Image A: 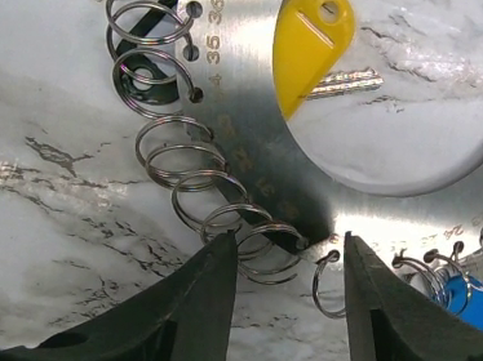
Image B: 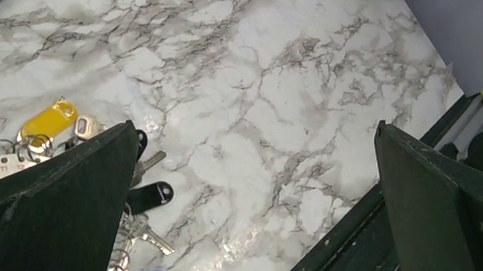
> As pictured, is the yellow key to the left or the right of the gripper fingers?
left
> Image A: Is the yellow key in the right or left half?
right
